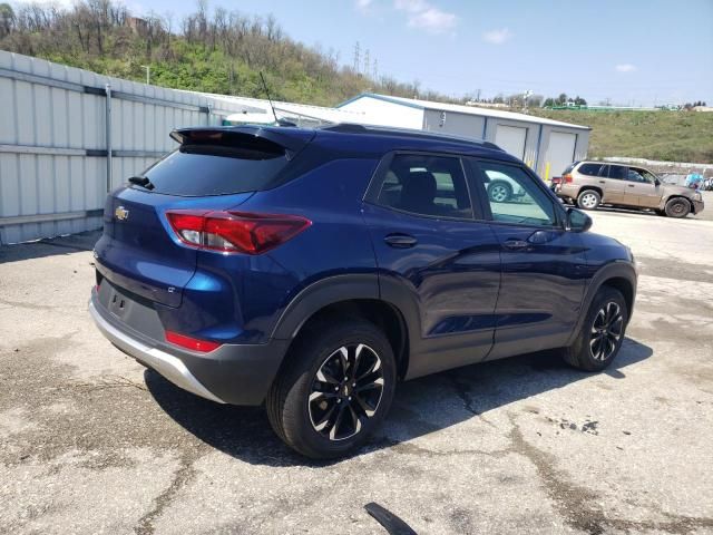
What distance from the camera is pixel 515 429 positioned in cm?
378

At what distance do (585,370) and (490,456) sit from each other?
1935mm

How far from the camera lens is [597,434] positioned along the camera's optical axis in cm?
380

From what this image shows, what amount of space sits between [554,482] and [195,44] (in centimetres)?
5771

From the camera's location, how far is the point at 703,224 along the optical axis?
19469mm

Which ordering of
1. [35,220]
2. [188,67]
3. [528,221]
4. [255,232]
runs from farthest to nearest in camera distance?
[188,67], [35,220], [528,221], [255,232]

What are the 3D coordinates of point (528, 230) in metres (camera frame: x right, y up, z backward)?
(1.22, 0.26, -4.08)

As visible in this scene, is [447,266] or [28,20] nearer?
[447,266]

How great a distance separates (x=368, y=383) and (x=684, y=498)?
1812 mm

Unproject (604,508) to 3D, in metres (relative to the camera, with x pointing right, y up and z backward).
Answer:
(1.28, -1.24, -2.96)

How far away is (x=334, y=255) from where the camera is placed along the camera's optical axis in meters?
2.93

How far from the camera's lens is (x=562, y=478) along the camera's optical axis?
10.6 feet

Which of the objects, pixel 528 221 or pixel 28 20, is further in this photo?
pixel 28 20

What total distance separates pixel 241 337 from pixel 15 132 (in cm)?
659

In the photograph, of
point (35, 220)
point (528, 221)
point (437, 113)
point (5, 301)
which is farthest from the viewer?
point (437, 113)

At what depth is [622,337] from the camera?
203 inches

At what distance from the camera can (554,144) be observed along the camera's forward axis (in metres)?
33.7

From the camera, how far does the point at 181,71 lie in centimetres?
4741

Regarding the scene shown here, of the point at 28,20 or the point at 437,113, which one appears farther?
the point at 28,20

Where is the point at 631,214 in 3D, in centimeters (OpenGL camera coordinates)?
(1010, 195, -2119)

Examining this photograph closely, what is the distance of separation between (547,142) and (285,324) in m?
33.3

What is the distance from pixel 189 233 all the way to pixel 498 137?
3051 centimetres

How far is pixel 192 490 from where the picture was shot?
2.84 metres
